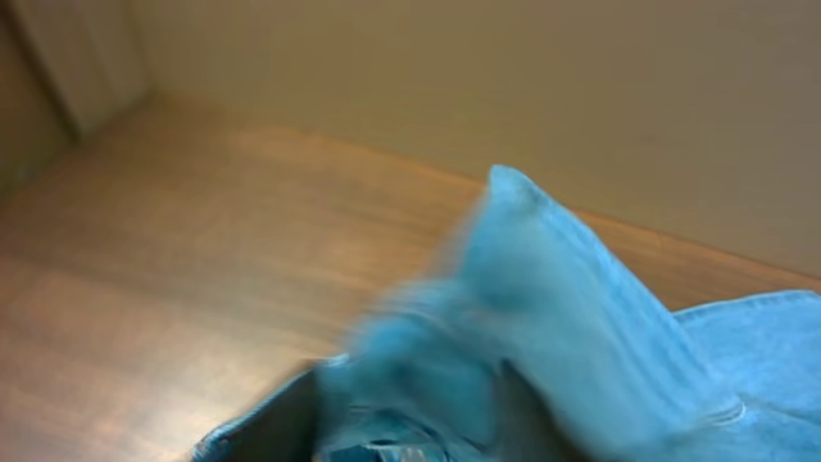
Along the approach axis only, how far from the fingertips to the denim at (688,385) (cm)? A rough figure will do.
~19 cm
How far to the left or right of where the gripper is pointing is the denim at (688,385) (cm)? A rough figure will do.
right: 24 cm
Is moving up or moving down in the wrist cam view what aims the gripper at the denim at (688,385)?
down
